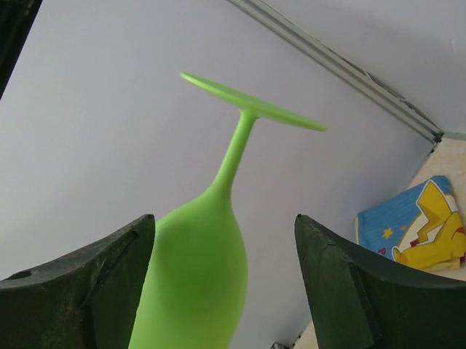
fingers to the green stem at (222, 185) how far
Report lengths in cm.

around 1.7 cm

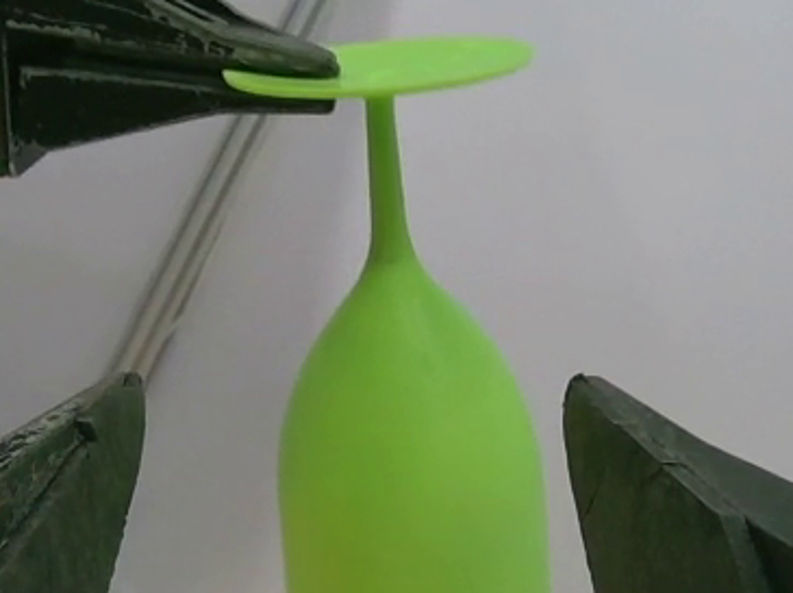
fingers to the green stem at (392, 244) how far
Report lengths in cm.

around 7.9 cm

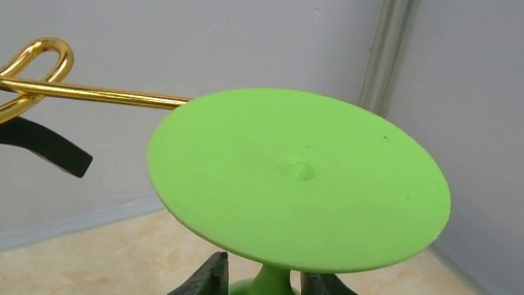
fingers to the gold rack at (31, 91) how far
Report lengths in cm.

around 9.5 cm

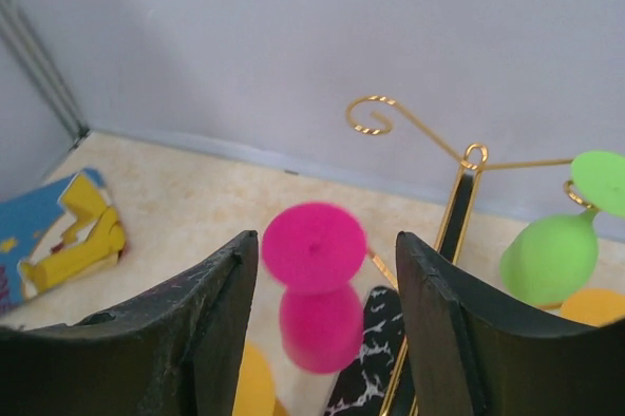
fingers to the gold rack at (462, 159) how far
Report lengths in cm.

around 24.8 cm

